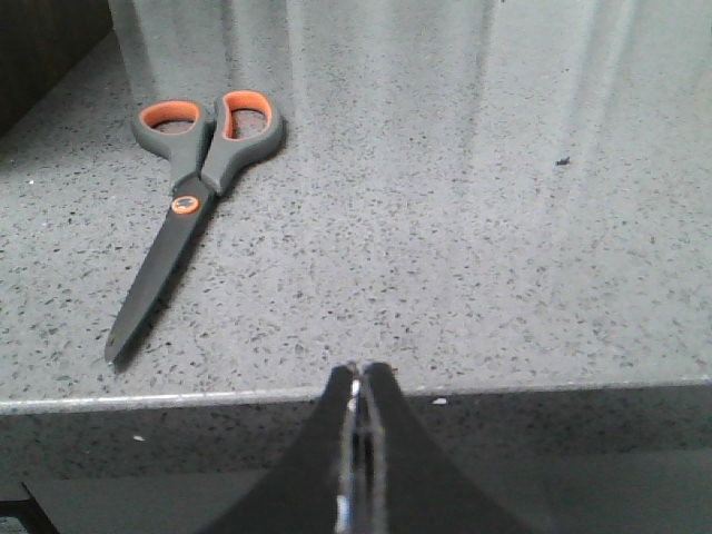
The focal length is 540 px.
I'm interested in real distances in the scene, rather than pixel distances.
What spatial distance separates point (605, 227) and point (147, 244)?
0.191 meters

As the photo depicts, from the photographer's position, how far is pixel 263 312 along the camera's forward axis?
0.627 feet

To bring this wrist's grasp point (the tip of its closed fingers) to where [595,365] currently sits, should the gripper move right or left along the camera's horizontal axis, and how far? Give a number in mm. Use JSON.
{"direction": "right", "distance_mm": 74}

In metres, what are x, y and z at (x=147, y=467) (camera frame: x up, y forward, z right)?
(-0.067, 0.173, -0.067)

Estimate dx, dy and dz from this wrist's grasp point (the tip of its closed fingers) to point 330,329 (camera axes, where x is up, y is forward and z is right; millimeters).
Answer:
(7, 67, -11)

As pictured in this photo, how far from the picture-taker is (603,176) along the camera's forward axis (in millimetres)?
267

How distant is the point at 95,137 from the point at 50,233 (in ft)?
0.289

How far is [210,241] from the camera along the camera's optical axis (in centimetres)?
22.3

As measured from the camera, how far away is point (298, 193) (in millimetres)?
254

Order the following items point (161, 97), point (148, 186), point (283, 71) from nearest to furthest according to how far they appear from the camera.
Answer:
point (148, 186)
point (161, 97)
point (283, 71)

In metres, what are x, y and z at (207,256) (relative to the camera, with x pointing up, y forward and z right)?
(0.000, 0.216, -0.060)

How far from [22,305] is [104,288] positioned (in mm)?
27

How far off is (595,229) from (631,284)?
0.115 ft

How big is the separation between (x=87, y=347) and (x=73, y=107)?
0.673 feet

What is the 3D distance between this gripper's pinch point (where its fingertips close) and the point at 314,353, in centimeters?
6.1

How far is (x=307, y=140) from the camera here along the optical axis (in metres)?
0.297

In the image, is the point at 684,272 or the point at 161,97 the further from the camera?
the point at 161,97

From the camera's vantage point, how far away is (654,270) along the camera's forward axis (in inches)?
8.30

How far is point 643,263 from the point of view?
0.704ft

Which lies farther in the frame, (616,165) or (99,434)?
(616,165)

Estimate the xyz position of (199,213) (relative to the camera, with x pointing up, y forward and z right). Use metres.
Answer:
(0.018, 0.226, -0.067)

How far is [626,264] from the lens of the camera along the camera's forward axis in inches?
8.42

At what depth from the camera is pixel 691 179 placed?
0.265 meters

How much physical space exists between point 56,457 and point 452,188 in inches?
7.41

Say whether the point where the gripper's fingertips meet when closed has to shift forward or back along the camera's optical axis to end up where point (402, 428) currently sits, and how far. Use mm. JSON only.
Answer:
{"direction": "back", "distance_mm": 31}

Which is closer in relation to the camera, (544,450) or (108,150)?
(544,450)

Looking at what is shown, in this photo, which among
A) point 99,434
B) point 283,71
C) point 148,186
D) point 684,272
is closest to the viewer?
point 99,434
